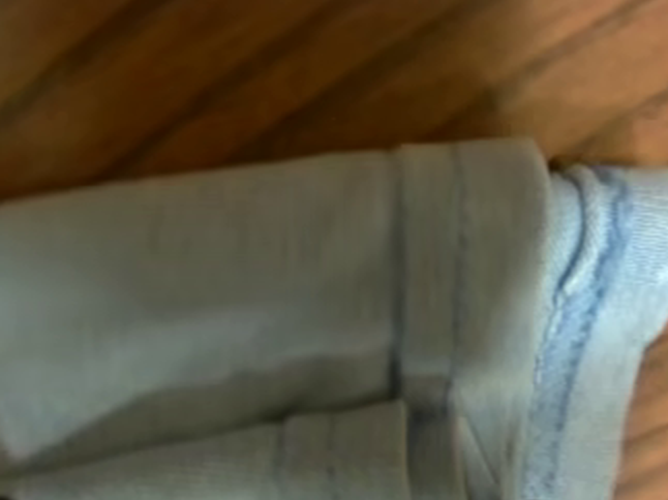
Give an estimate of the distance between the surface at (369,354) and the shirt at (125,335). 32 millimeters
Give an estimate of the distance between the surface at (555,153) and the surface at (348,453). 47 millimeters
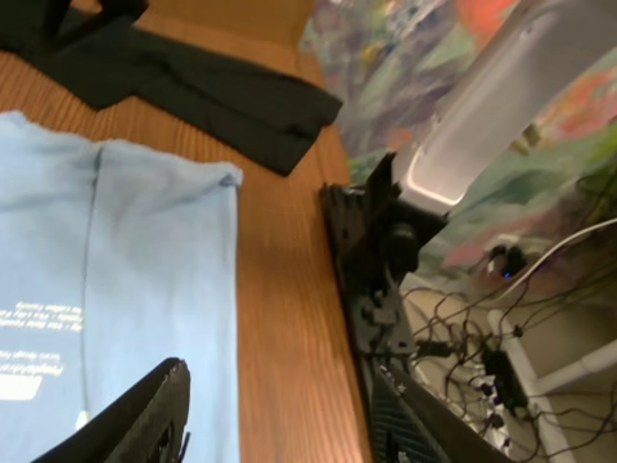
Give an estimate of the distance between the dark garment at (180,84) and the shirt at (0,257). 368 millimeters
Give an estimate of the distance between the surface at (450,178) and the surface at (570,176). 1142 millimeters
